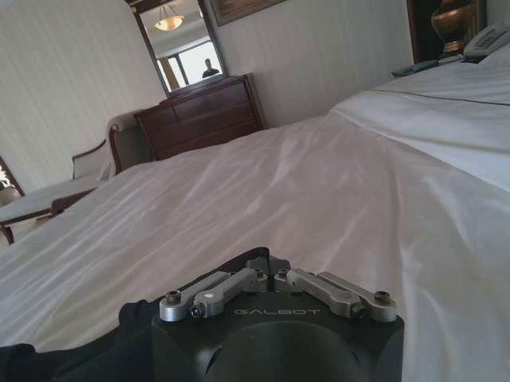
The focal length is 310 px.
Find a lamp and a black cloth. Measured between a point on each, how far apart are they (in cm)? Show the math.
Lamp: pixel (167, 23), depth ~ 304.8 cm
Black cloth: pixel (209, 72), depth ~ 320.5 cm
Gap in the image plane ~ 58.0 cm
Depth gap = 320.5 - 304.8 = 15.7 cm
Straight-line distance = sqrt(gap in the image plane**2 + depth gap**2) = sqrt(58.0**2 + 15.7**2) = 60.1 cm
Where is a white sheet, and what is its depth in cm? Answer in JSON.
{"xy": [343, 199], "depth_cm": 58.1}
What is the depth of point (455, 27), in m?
1.757
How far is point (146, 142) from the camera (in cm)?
330.7
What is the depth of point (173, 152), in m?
3.071
